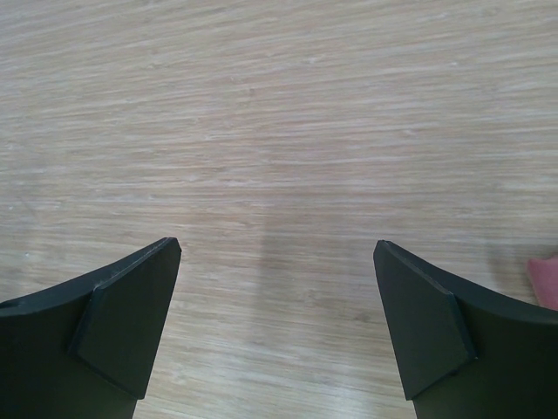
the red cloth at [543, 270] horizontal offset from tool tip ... right by 13 cm
